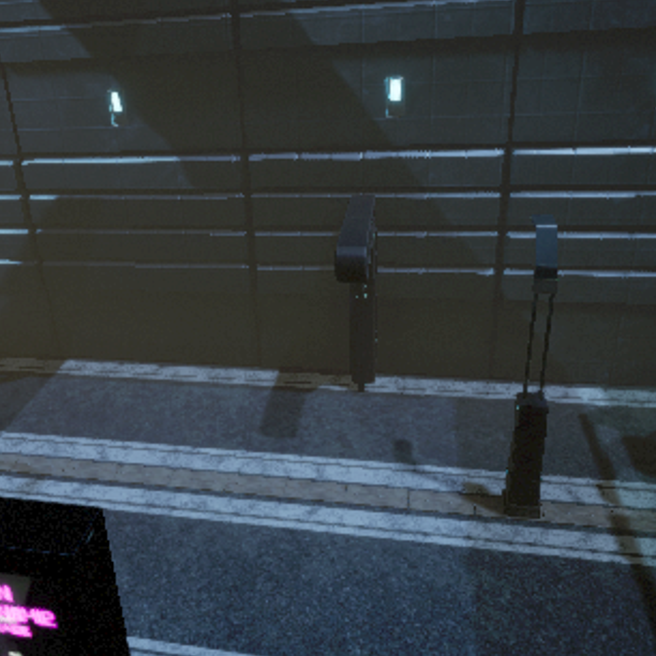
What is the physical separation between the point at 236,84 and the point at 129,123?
2.89 m

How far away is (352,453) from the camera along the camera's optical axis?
15599mm

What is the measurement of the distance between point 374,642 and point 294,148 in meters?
10.6

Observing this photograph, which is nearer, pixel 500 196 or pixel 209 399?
pixel 500 196

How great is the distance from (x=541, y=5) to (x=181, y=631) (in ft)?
44.4

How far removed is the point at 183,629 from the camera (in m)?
11.4

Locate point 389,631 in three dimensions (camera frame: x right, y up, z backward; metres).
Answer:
(0.90, -4.83, -11.54)

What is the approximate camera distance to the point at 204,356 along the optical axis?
746 inches

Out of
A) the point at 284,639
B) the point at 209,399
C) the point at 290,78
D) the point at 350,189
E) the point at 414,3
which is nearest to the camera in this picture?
the point at 284,639

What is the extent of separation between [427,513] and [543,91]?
358 inches

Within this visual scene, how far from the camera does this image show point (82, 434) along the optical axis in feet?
53.1

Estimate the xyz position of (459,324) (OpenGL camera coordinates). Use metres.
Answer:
(3.18, 0.13, -17.69)

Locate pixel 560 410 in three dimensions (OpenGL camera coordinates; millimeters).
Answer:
(5339, -1881, -17085)

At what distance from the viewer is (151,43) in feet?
49.2

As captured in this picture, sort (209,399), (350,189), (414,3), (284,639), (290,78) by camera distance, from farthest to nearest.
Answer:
(209,399)
(350,189)
(290,78)
(414,3)
(284,639)

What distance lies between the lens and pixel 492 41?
47.9 ft

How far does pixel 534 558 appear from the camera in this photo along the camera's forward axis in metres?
13.0

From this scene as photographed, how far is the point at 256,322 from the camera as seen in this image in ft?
60.5

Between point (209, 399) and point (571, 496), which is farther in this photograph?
point (209, 399)

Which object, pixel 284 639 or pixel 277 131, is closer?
pixel 284 639

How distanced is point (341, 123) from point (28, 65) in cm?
779

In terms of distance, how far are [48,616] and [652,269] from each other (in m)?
15.2

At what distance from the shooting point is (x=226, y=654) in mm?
11049
